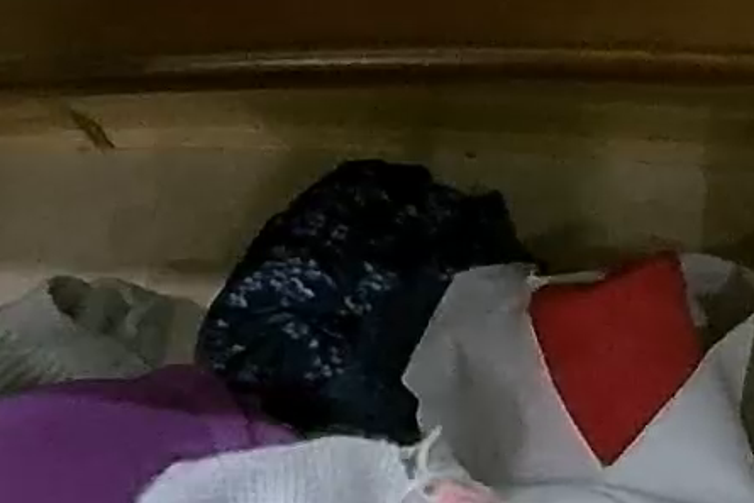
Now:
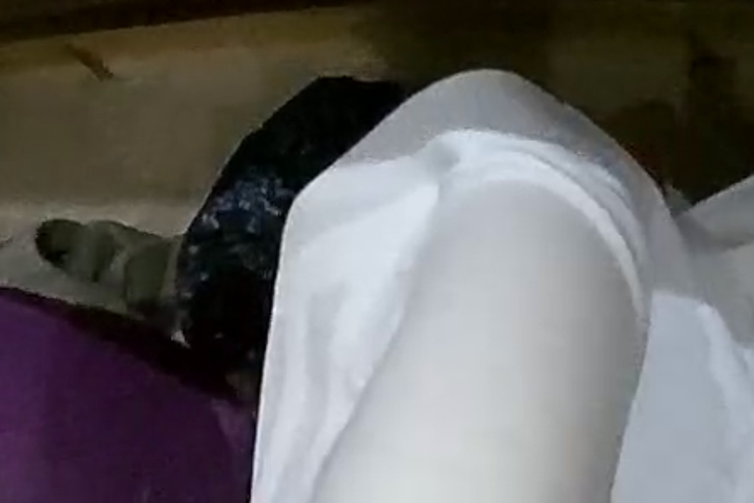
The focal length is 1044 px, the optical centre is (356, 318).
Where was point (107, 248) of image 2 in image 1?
[117, 306]
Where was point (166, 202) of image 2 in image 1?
[177, 272]
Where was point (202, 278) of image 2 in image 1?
[235, 350]
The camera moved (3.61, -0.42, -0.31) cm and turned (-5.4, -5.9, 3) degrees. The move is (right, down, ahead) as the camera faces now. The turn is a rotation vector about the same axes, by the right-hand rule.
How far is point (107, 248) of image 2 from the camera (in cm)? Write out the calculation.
In image 1: (117, 306)
Lens distortion: small
Without the rotation = (117, 306) rotated by (5.4, 5.9, -3) degrees = (224, 218)
Disparity in x = 224 - 107 = 117 px
Pixels from centre = 224 - 356 = -132 px
Depth = (focal length · move right - pixels from centre · move ahead) / disparity = (1044 · 3.61 - (-132) · (-0.31)) / 117 = (3768.84 - 40.92) / 117 = 3727.92 / 117 = 31.9 cm
